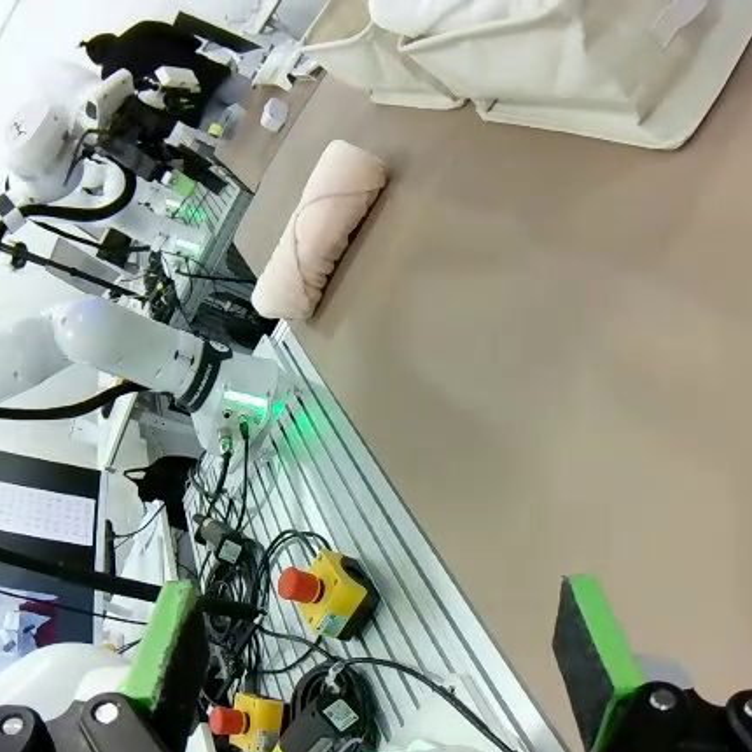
I'm curious how long the towel is. It's about 21.9cm long.
Distance of the towel from the lens? I'd estimate 67.4cm.
Depth of the basket from the viewer? I'd estimate 34.3cm.
